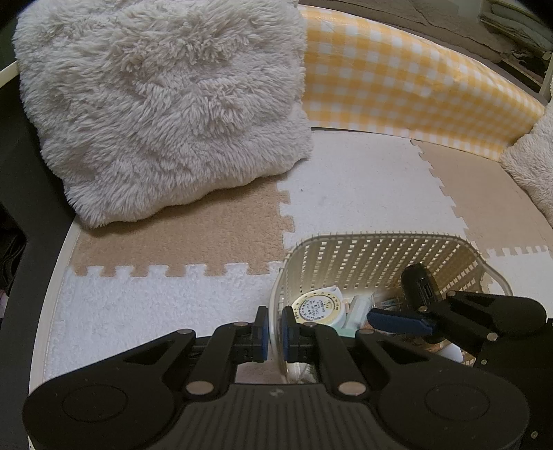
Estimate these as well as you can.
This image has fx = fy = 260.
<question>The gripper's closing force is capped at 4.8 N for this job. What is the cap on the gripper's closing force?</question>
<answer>4.8 N</answer>
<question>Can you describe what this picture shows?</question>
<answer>A black gripper reaches over a translucent ribbed basket of small items on beige and white interlocking mats, with a fluffy pale cushion and a yellow checkered fabric item behind it.</answer>
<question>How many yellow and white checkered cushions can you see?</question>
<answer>One</answer>
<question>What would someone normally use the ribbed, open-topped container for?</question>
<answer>Holding and storing small items</answer>
<question>How much distance separates the camera from the foam floor mat at (346, 180) in inches?</question>
<answer>It's about 14.4 inches away.</answer>
<question>How far from the point at (200, 295) is the foam floor mat at (346, 180) in inches?</question>
<answer>Best guess: 10.2 inches.</answer>
